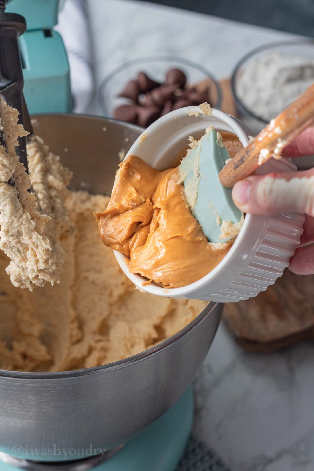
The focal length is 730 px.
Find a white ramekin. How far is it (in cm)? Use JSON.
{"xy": [255, 232], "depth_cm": 33.0}
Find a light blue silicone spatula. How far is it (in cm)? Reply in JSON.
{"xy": [208, 185], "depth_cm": 35.8}
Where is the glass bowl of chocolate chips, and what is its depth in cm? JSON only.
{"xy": [156, 88], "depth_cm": 66.2}
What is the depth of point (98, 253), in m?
0.495
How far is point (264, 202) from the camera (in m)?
0.322
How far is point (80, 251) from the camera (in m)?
0.495
